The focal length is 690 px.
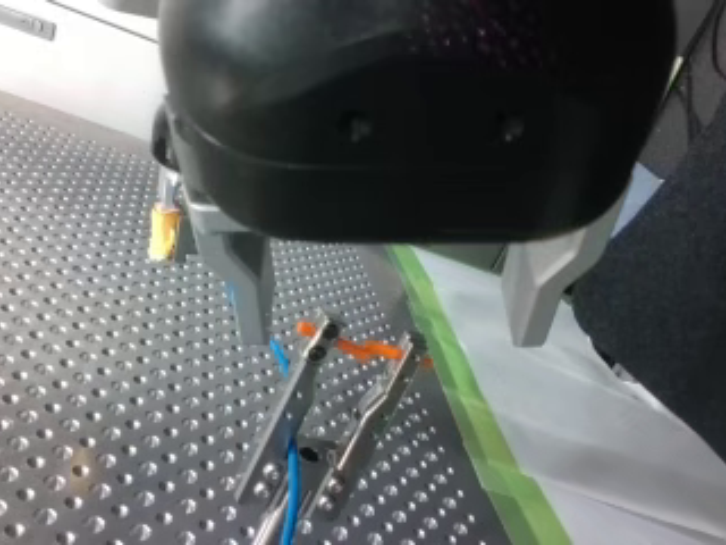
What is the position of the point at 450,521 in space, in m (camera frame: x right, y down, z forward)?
(0.050, 0.143, 0.396)

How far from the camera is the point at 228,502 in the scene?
33.5cm

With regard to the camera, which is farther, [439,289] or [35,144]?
[439,289]

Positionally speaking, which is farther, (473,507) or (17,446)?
(473,507)

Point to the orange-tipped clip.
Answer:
(307,387)

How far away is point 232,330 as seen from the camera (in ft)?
1.59

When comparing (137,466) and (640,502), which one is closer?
(137,466)

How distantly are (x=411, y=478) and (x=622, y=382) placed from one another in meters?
0.48

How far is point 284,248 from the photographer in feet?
2.18

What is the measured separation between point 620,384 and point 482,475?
408mm

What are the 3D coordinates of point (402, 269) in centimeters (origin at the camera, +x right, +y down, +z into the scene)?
(4.3, -0.4, 75.3)

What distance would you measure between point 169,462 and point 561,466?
0.30 m

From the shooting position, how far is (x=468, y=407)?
0.53 meters

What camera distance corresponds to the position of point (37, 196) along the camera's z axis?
54.0 cm

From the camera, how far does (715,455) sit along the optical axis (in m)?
0.71

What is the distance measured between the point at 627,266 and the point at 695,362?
0.15 m

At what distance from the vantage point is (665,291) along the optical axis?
829 millimetres

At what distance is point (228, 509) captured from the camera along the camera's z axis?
333mm
